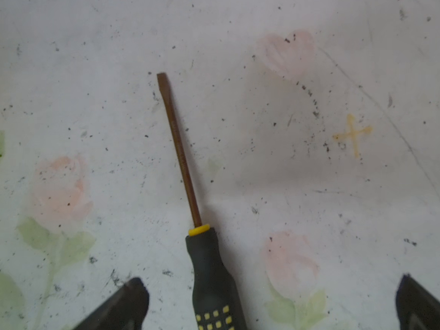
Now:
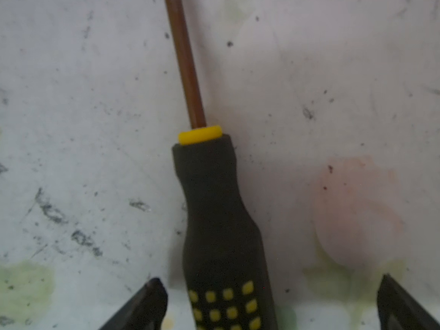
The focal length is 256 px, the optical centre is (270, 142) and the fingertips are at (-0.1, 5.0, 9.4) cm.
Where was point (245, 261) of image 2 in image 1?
[223, 292]
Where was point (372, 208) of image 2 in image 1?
[298, 259]
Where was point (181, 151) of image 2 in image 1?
[189, 239]
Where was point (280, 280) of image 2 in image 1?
[252, 313]
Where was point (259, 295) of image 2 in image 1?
[233, 314]
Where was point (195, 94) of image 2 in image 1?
[194, 206]
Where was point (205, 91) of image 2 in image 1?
[200, 205]
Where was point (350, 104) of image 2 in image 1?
[276, 203]
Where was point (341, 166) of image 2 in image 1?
[276, 237]
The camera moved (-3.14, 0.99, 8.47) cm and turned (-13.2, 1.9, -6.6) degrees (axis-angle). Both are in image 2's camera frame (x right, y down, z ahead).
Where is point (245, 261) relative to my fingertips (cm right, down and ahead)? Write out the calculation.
In image 1: (223, 292)
Lens distortion: small, but non-square pixels can throw off triangulation
Depth by eye ~ 7.9 cm
Right of the camera ~ -0.8 cm
Down from the camera ~ 3.4 cm
Offset = (right, down, depth) - fingertips = (-0.8, 3.4, 7.9) - (-0.1, 5.0, 9.4) = (-0.7, -1.6, -1.5) cm
Would the fingertips close on that exact spot? no
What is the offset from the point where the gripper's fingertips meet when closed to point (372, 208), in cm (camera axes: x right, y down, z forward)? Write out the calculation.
In image 1: (298, 259)
Lens distortion: small
Corrected for the turn = (298, 259) rotated by (13.2, -1.9, 6.6) degrees = (278, 195)
Parallax in x = 278 - 372 = -94 px
Pixels from centre = 278 - 270 = 8 px
Depth = (focal length * move right - pixels from centre * move ahead) / parallax = (256 * (-3.14) - 8 * 8.47) / (-94) = (-803.84 - 67.76) / (-94) = -871.6 / (-94) = 9.3 cm
Right of the camera ~ 3.7 cm
Down from the camera ~ 2.2 cm
Offset = (right, down, depth) - fingertips = (3.7, 2.2, 9.3) - (-0.1, 5.0, 9.4) = (3.8, -2.8, -0.1) cm
Would the fingertips close on that exact spot? no
